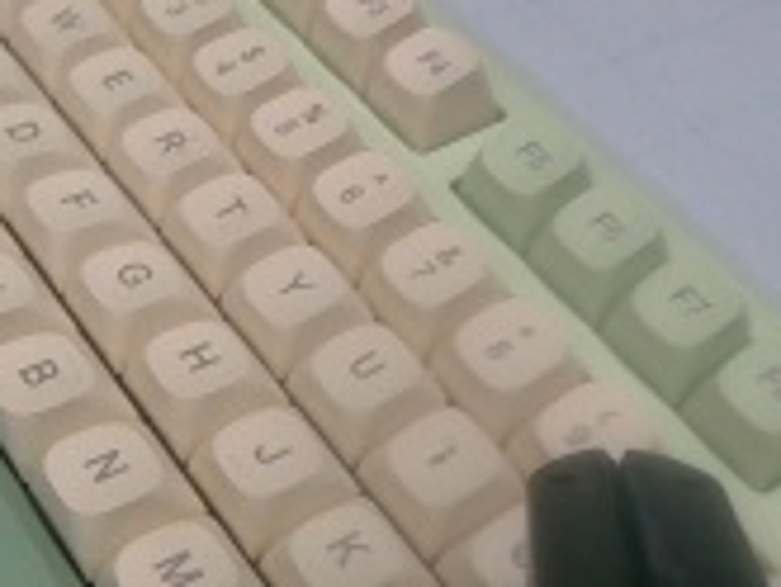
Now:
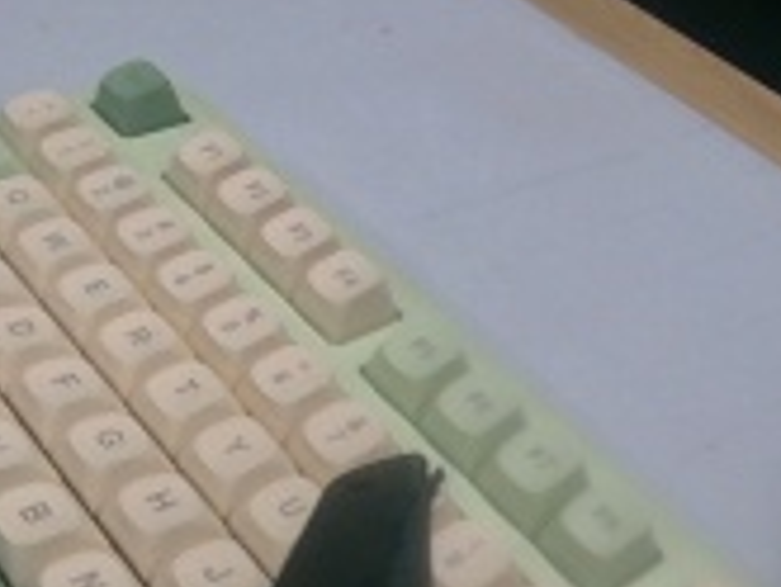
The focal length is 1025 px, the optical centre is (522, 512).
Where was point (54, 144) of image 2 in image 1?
out of view
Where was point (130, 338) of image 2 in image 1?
[159, 144]
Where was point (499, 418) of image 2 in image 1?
[634, 249]
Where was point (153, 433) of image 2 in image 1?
[190, 267]
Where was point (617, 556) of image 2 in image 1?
out of view
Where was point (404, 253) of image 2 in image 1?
[501, 44]
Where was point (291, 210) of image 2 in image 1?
out of view
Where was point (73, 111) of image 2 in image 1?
out of view
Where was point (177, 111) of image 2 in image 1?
out of view
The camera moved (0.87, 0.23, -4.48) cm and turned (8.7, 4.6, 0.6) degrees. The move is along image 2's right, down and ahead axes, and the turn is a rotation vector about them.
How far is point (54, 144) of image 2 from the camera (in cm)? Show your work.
In image 1: out of view, so can't triangulate
Estimated depth ≈ 24.5 cm
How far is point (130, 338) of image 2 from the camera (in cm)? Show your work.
In image 1: (159, 144)
Lens distortion: small
With the camera's turn undone = (159, 144) rotated by (-8.7, -4.6, -0.6) degrees = (78, 307)
Disparity in x = 78 − 130 = -52 px
Pixels from centre = 78 − 522 = -444 px
Depth = (focal length × move right − pixels from centre × move ahead) / disparity = (1025 × 0.87 − (-444) × (-4.48)) / (-52) = (891.75 − 1989.12) / (-52) = -1097.37 / (-52) = 21.1 cm
